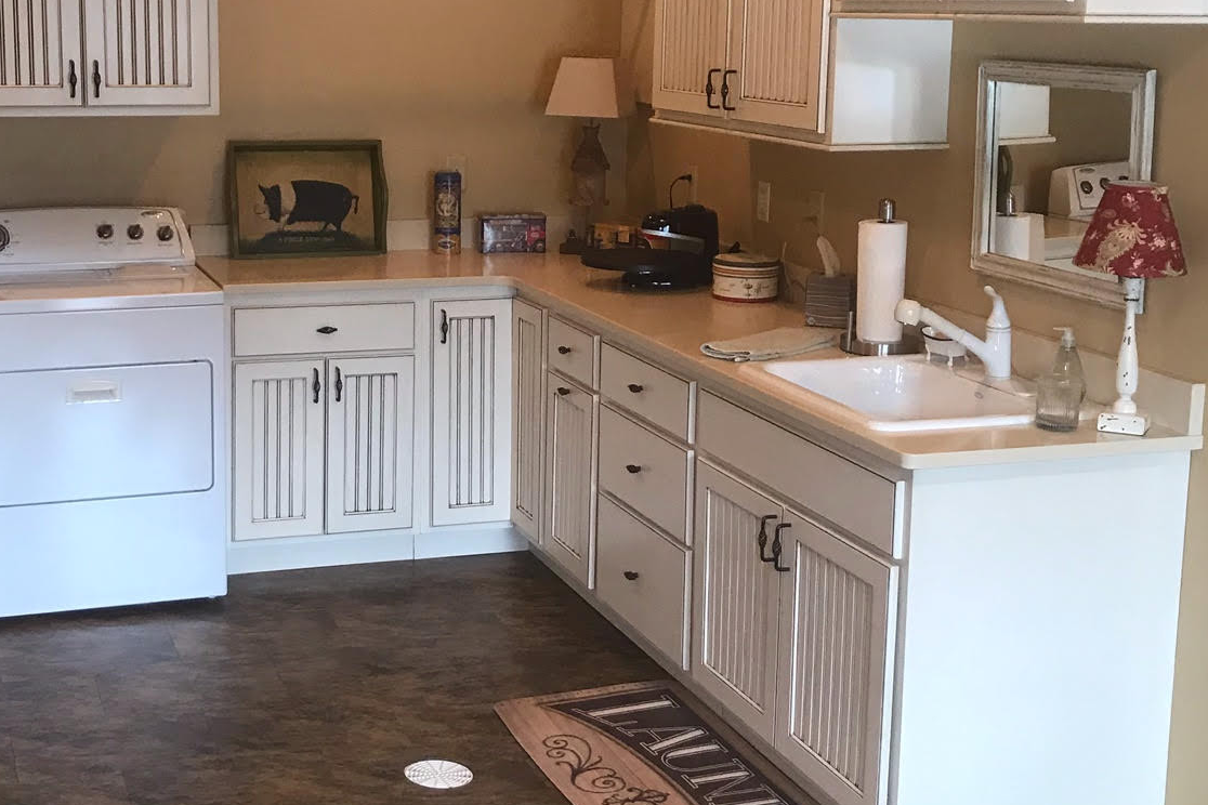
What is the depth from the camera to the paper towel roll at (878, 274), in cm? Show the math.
Opposite edges: (883, 220), (878, 346)
Physical size across the line of sight ≈ 27.0 cm
Size in the image = √((883 − 878)² + (346 − 220)²) = 126 px
Focal length ≈ 1710 px
Depth = focal length × physical size ÷ size in the image = 1710 × 27.0 ÷ 126 = 366.4 cm
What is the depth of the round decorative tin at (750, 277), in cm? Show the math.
Opposite edges: (711, 277), (780, 277)
Physical size across the line of sight ≈ 17.5 cm
Size in the image = 780 − 711 = 69 px
Depth = focal length × physical size ÷ size in the image = 1710 × 17.5 ÷ 69 = 433.7 cm
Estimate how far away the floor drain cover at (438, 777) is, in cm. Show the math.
Opposite edges: (403, 774), (472, 774)
Physical size across the line of sight ≈ 14.3 cm
Size in the image = 472 − 403 = 69 px
Depth = focal length × physical size ÷ size in the image = 1710 × 14.3 ÷ 69 = 354.4 cm
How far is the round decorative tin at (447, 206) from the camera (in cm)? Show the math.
Opposite edges: (447, 170), (447, 252)
Physical size across the line of sight ≈ 24.9 cm
Size in the image = 252 − 170 = 82 px
Depth = focal length × physical size ÷ size in the image = 1710 × 24.9 ÷ 82 = 519.3 cm
